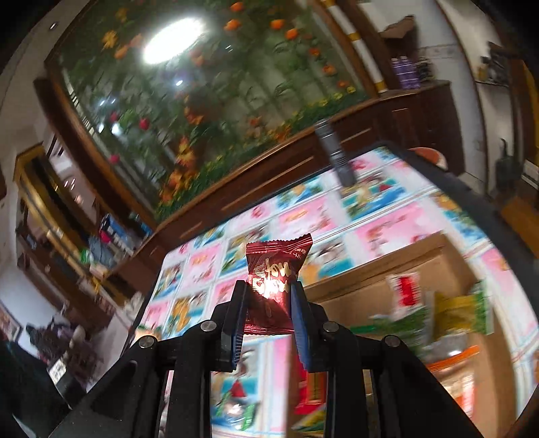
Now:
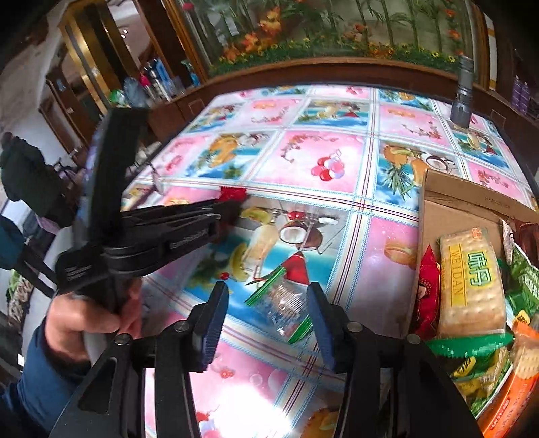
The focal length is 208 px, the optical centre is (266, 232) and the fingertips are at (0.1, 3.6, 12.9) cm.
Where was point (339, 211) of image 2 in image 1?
[254, 344]
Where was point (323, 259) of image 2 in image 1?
[251, 379]
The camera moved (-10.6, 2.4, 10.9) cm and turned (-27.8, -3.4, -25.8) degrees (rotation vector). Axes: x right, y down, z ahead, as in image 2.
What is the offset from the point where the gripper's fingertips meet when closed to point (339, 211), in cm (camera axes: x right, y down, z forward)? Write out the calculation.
Same point in image 1: (254, 344)
Lens distortion: too large to triangulate
Estimated depth ≈ 19.2 cm
Right of the camera ≈ 7.1 cm
Down from the camera ≈ -2.1 cm
From the fingertips = (right, down, depth) - fingertips = (7.1, -2.1, 19.2) - (0.1, 3.6, 12.9) = (7.0, -5.7, 6.3) cm
Between the fingers? no
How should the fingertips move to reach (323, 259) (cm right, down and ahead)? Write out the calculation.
Same point in image 1: (251, 379)
Lens distortion: too large to triangulate
Estimated depth ≈ 16.9 cm
Right of the camera ≈ 4.8 cm
Down from the camera ≈ 2.2 cm
From the fingertips = (right, down, depth) - fingertips = (4.8, 2.2, 16.9) - (0.1, 3.6, 12.9) = (4.7, -1.4, 4.0) cm
Between the fingers? no
